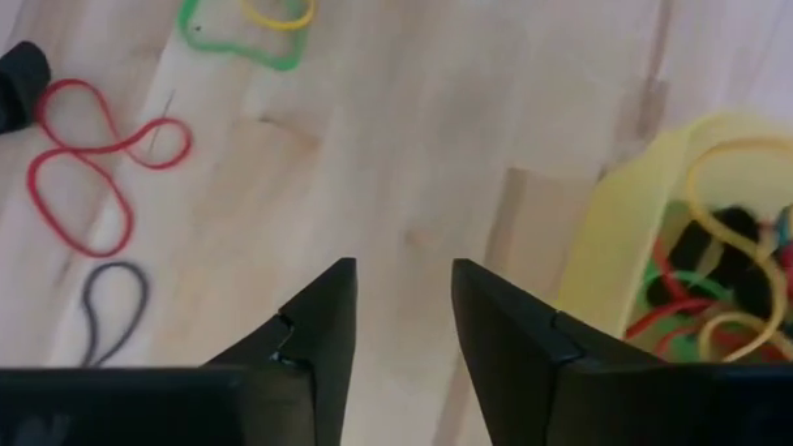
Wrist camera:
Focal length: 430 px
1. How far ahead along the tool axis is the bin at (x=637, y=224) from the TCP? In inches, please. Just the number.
1.5
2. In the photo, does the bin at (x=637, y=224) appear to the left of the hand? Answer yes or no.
no
